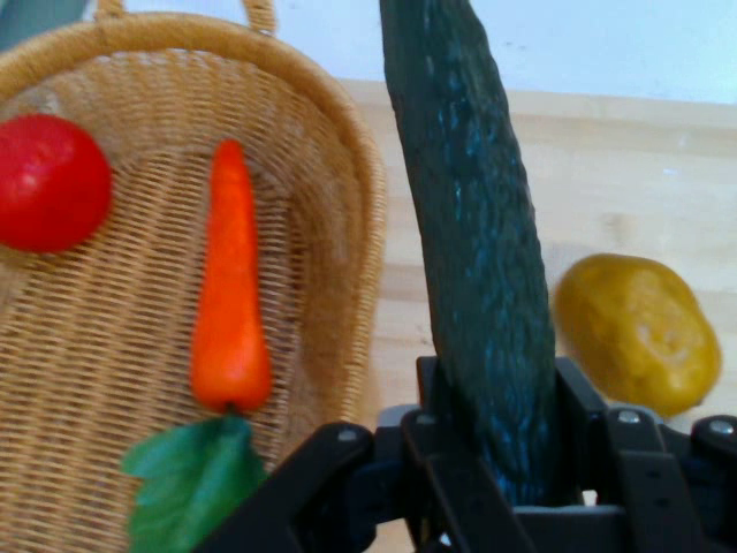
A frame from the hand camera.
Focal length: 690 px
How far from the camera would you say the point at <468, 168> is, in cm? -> It's about 14.9 centimeters away.
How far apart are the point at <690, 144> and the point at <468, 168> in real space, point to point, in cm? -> Estimated: 35.3 centimeters.
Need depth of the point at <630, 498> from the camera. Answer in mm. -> Close to 103 millimeters.
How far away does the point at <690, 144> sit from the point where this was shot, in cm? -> Estimated at 44.5 centimeters.
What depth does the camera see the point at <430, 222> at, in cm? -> It's about 15.6 centimeters away.
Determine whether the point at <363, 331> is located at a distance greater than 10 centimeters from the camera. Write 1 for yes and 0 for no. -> 1
